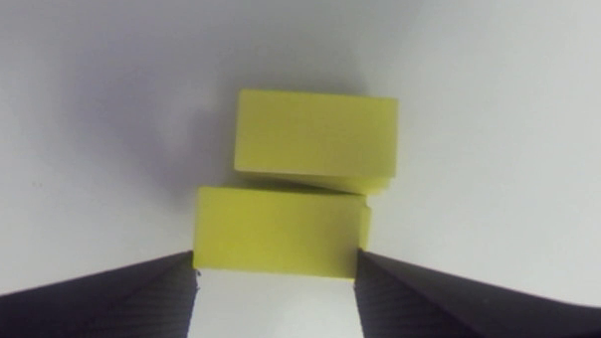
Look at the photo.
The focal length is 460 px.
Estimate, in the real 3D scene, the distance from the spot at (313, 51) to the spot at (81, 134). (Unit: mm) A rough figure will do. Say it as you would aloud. Eighty millimetres.
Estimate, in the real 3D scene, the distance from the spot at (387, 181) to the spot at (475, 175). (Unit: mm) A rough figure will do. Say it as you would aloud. Forty-one millimetres.
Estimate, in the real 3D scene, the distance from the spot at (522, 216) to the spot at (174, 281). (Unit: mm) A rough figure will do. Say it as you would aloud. One hundred fourteen millimetres.
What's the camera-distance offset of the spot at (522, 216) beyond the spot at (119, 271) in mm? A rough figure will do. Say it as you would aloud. Forty millimetres.
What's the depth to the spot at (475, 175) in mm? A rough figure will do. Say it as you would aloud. One hundred forty-three millimetres.
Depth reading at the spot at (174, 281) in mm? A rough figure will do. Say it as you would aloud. One hundred seventeen millimetres.
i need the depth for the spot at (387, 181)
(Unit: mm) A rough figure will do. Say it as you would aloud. One hundred twenty-one millimetres.
